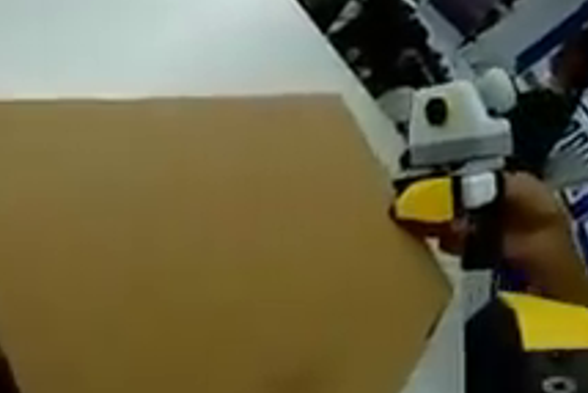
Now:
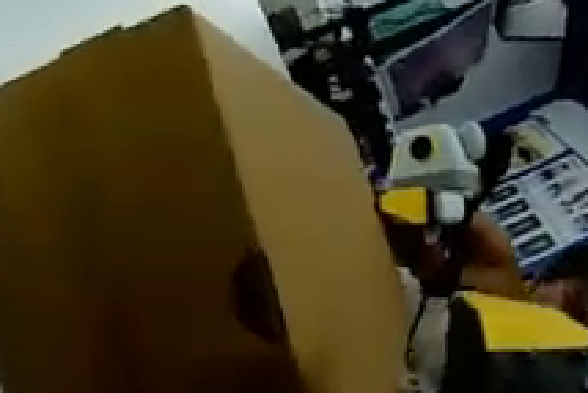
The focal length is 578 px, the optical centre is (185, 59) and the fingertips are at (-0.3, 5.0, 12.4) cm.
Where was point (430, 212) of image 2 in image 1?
[456, 203]
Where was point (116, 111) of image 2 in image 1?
out of view
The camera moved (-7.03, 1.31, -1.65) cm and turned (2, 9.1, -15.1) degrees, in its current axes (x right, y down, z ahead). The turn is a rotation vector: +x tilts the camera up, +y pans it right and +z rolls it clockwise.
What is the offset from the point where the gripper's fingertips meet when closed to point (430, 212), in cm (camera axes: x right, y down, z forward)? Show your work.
Same point in image 1: (456, 203)
Lens distortion: large, but it mostly cancels out here
Without the rotation = (456, 203) rotated by (-2, -9.1, 15.1) degrees = (308, 268)
Disparity in x = 308 - 430 = -122 px
Pixels from centre = 308 - 185 = 123 px
Depth = (focal length · move right - pixels from centre · move ahead) / disparity = (578 · (-7.03) - 123 · (-1.65)) / (-122) = (-4063.34 - (-202.95)) / (-122) = -3860.39 / (-122) = 31.6 cm
Right of the camera ≈ 14.7 cm
Down from the camera ≈ 9.2 cm
Offset = (right, down, depth) - fingertips = (14.7, 9.2, 31.6) - (-0.3, 5.0, 12.4) = (15.0, 4.2, 19.2) cm
Would the fingertips close on that exact spot? no
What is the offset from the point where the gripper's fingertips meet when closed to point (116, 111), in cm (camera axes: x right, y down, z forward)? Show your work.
Same point in image 1: out of view, so can't triangulate
Depth by eye ≈ 15.6 cm
Right of the camera = (x - centre x) · depth / focal length = (116 - 185) · 15.6 / 578 = -1.9 cm
Down from the camera = (y - centre y) · depth / focal length = (111 - 59) · 15.6 / 578 = 1.4 cm
Offset = (right, down, depth) - fingertips = (-1.9, 1.4, 15.6) - (-0.3, 5.0, 12.4) = (-1.6, -3.6, 3.2) cm
Would the fingertips close on that exact spot? no
